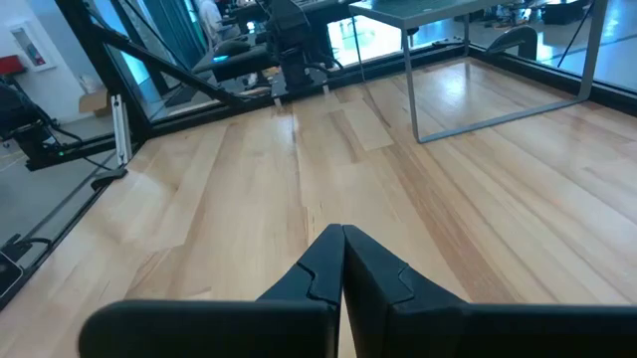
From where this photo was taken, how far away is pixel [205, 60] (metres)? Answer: 1.047 metres
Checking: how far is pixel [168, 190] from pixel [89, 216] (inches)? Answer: 4.8 inches
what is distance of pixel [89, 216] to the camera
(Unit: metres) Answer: 0.473 metres
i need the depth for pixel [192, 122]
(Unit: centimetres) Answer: 70.9 centimetres
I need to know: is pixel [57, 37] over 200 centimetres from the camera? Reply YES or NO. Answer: YES
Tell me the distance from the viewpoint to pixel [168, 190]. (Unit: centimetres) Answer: 48.1 centimetres
